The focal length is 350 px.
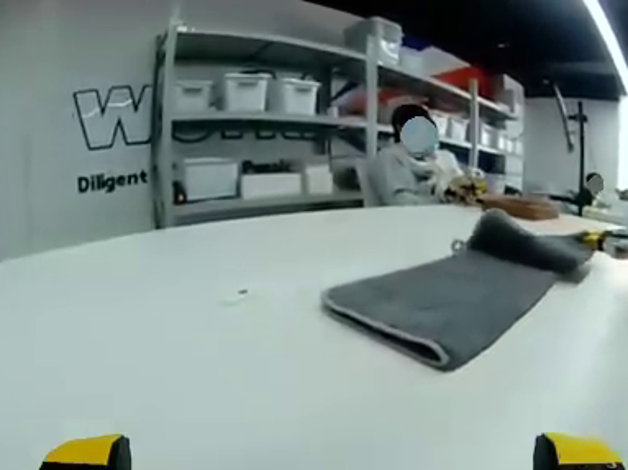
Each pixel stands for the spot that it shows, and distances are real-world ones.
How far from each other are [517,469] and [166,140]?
6.684 ft

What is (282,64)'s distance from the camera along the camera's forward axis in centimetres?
272.6

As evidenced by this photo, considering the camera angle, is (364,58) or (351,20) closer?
(364,58)

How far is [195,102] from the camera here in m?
2.01

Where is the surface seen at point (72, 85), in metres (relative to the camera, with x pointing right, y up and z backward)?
(-1.694, 1.130, -1.865)

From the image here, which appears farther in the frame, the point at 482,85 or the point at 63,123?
the point at 482,85

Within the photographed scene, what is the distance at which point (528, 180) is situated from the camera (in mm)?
5211

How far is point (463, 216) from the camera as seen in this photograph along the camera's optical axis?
108.9 cm

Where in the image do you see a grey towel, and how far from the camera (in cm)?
[463,298], 33.6 cm

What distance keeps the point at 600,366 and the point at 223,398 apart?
299 millimetres

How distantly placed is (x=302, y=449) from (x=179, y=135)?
2.61 m

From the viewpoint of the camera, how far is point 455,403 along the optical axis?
0.19 meters

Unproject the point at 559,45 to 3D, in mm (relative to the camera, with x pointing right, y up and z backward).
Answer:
(2997, 2577, -3091)

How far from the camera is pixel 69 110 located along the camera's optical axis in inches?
74.45

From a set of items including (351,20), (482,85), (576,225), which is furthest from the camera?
(482,85)

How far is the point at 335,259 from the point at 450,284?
0.657 feet

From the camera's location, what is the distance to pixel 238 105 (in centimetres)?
201.1

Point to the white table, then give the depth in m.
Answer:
(241,387), 0.212 m

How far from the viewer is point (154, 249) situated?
25.71 inches
